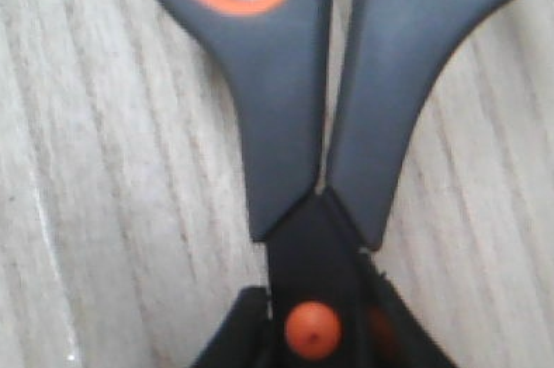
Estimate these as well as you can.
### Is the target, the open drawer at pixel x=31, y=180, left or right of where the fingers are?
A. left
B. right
A.

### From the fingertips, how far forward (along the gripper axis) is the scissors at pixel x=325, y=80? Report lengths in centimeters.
1.0 centimeters

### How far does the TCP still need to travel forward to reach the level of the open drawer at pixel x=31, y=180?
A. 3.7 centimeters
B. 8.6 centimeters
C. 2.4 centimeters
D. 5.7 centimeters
A.

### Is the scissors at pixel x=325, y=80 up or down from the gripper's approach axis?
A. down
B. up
B.

